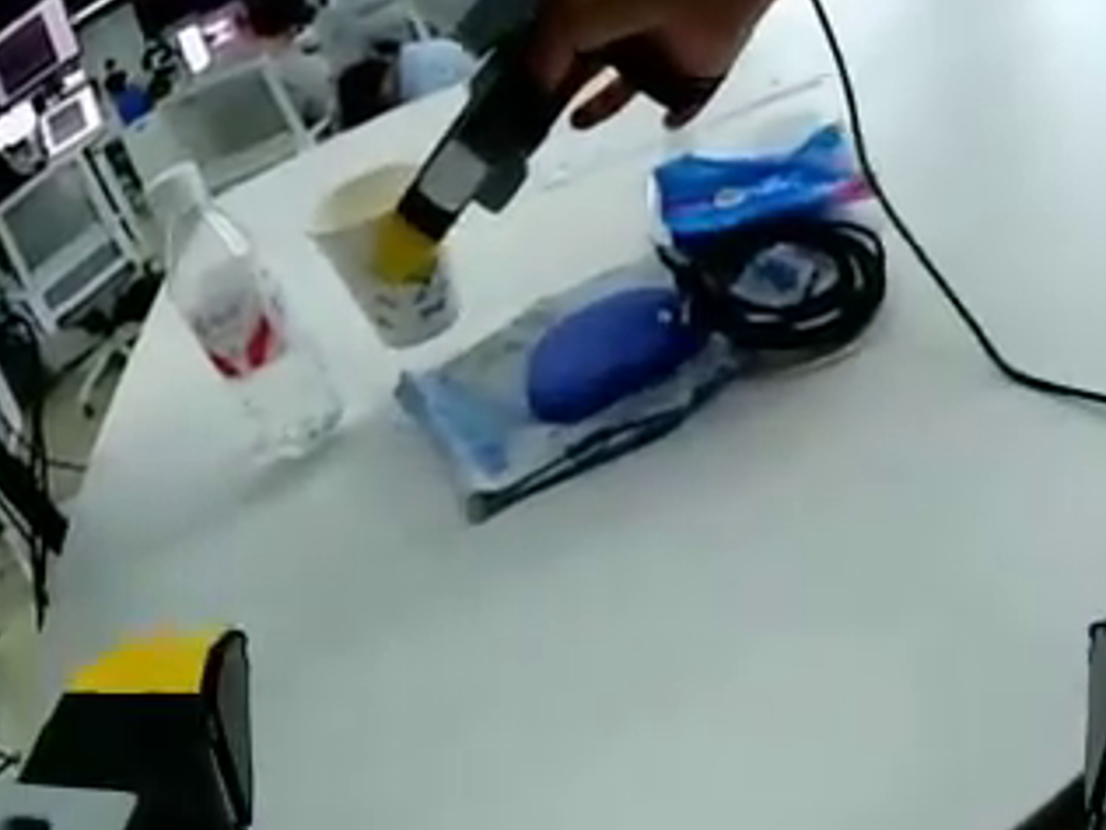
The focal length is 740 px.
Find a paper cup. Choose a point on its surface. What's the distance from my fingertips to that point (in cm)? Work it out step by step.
Where the fingertips would meet: at (628, 611), depth ≈ 12.4 cm
Paper cup: at (414, 309), depth ≈ 38.2 cm
Ahead = object depth - fingertip depth = 38.2 - 12.4 = 25.8 cm
Right of the fingertips ≈ -11.9 cm
Down from the fingertips ≈ -5.9 cm
Total distance = sqrt(ahead^2 + right^2 + down^2) = sqrt(25.8^2 + (-11.9)^2 + (-5.9)^2) = 29.0 cm
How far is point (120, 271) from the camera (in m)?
2.329
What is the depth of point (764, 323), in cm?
35.8
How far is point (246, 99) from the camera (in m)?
2.146
